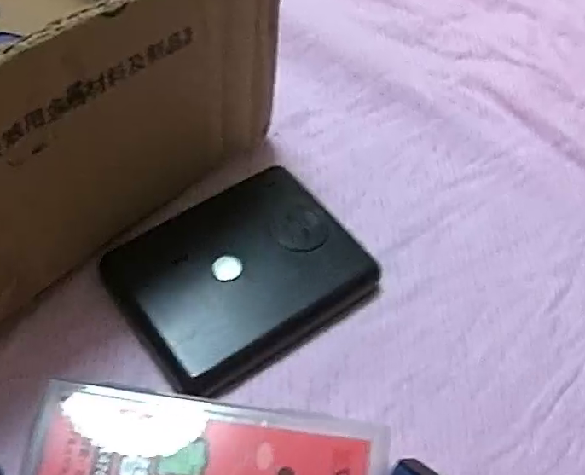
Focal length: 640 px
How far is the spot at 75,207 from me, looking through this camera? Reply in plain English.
The spot at 75,207 has a depth from the camera of 15 centimeters.

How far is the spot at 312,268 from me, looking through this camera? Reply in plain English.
The spot at 312,268 has a depth from the camera of 18 centimeters.

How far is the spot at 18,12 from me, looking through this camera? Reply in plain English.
The spot at 18,12 has a depth from the camera of 22 centimeters.

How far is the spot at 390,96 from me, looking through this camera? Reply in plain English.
The spot at 390,96 has a depth from the camera of 24 centimeters.

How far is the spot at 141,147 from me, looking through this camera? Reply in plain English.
The spot at 141,147 has a depth from the camera of 16 centimeters.

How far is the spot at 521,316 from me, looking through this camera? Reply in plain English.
The spot at 521,316 has a depth from the camera of 19 centimeters.

